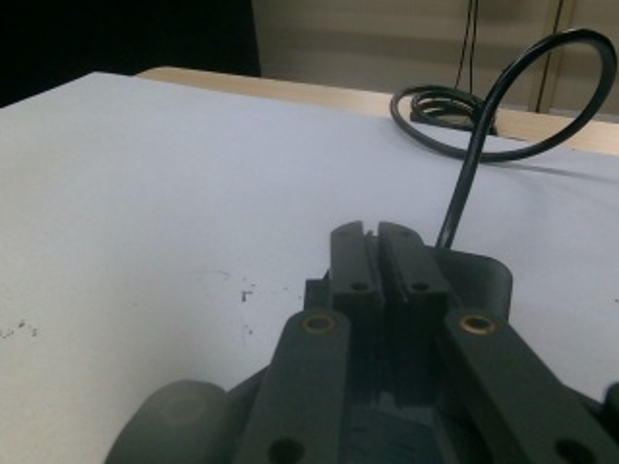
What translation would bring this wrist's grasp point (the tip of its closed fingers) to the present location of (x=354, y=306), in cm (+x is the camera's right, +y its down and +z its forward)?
(-0.6, 0.6, -3.0)

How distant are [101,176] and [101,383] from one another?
0.667 ft

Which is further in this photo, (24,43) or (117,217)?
(24,43)

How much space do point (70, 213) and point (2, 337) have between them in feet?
0.36

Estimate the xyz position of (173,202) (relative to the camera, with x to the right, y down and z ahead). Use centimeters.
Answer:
(-9.5, -2.1, 30.0)

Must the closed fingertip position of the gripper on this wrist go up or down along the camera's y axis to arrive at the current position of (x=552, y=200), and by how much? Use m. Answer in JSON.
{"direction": "up", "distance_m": 0.028}

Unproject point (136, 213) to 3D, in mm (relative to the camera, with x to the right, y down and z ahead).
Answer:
(-118, -13, 294)

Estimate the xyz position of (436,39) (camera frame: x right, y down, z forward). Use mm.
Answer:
(403, -611, 1308)

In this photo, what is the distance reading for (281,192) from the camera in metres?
0.29

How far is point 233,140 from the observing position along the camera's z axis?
0.37 m

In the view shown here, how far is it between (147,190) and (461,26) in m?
1.25

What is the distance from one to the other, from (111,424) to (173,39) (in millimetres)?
1072

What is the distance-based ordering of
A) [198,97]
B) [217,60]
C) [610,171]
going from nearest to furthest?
[610,171] < [198,97] < [217,60]

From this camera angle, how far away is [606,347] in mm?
170

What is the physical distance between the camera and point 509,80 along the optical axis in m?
0.21

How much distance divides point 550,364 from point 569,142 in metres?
0.25

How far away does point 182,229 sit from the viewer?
0.27 meters

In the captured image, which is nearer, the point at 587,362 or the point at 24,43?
the point at 587,362

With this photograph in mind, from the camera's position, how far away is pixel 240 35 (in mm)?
1250

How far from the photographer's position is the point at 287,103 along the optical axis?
422mm

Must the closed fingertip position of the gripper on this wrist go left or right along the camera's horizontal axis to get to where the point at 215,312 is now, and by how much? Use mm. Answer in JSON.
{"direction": "left", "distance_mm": 62}

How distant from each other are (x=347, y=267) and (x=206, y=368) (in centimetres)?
12.1

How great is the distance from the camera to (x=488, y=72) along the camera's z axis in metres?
1.29

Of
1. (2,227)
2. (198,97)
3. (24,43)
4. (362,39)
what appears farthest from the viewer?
(362,39)

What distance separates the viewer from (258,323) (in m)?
0.20

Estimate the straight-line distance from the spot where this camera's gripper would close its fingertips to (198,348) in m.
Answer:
0.12
